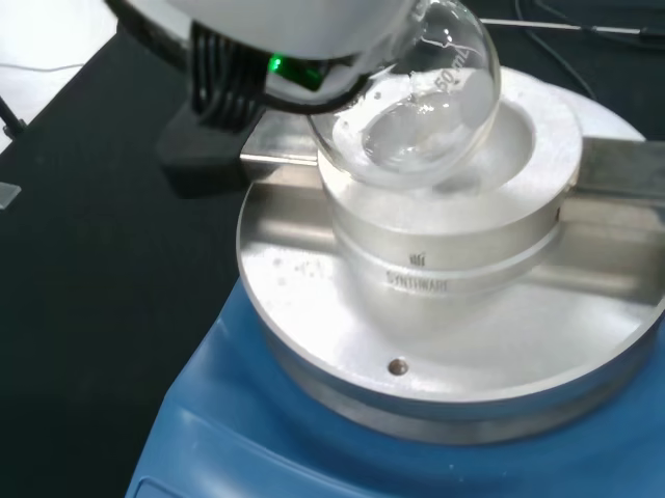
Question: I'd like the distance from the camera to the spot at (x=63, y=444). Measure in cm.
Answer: 27.8 cm.

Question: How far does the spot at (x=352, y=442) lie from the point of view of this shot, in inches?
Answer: 7.8 in.

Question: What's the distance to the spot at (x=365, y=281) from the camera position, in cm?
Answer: 19.5 cm.

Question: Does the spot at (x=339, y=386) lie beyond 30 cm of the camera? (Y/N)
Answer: N.

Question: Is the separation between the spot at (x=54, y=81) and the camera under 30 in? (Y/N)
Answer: N.

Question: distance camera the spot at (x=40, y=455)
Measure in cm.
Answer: 27.6 cm.

